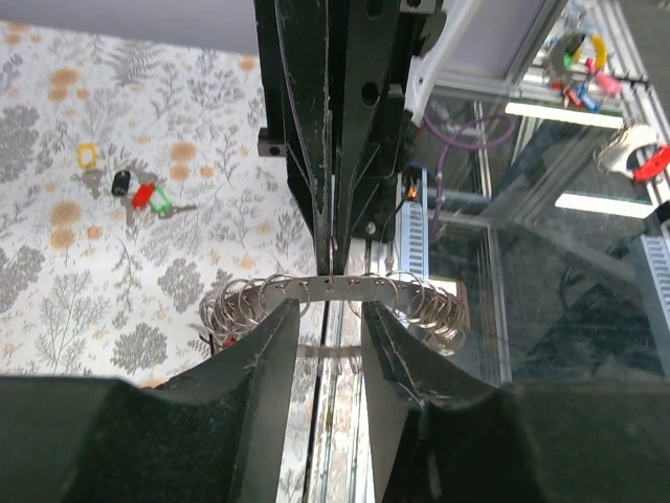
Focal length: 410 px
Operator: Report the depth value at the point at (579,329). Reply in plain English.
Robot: The depth is 540 millimetres.
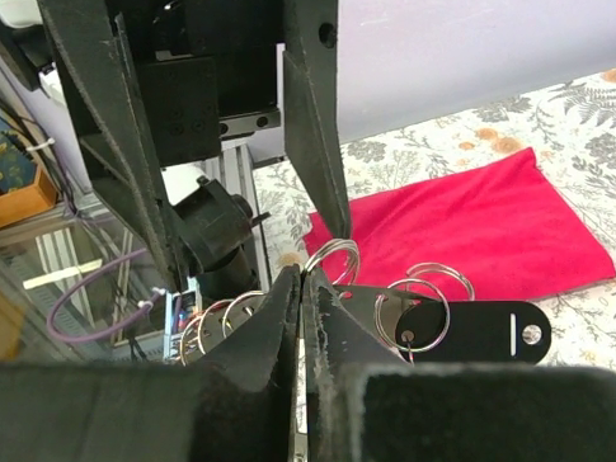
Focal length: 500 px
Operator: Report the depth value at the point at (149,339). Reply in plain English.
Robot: The depth is 582 millimetres.
